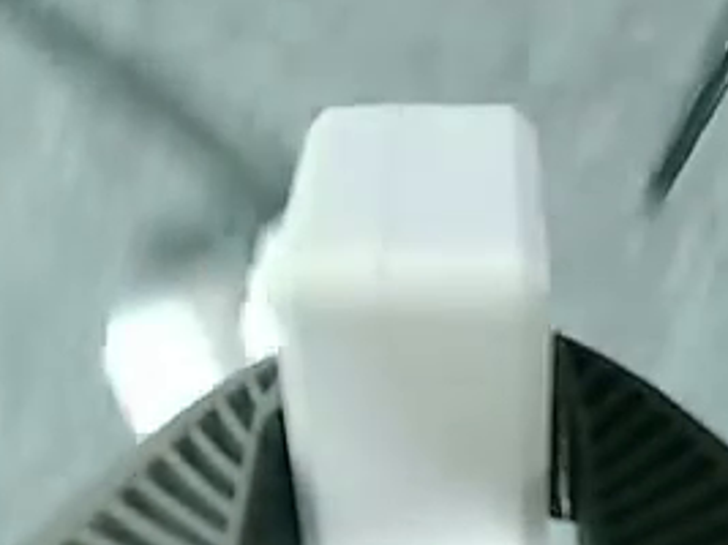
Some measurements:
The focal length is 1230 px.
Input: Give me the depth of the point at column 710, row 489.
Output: Estimated at 10.3 cm.
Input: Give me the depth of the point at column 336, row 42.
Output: Estimated at 24.9 cm.
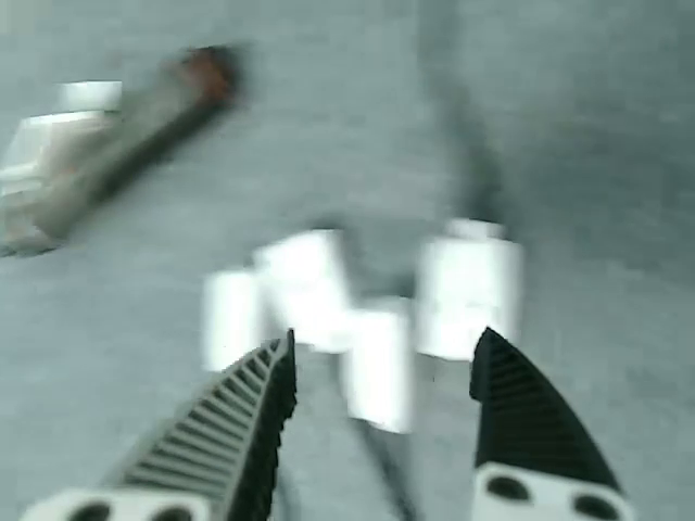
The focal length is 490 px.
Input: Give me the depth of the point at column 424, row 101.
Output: Estimated at 22.3 cm.
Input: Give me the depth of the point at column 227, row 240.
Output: Estimated at 26.5 cm.
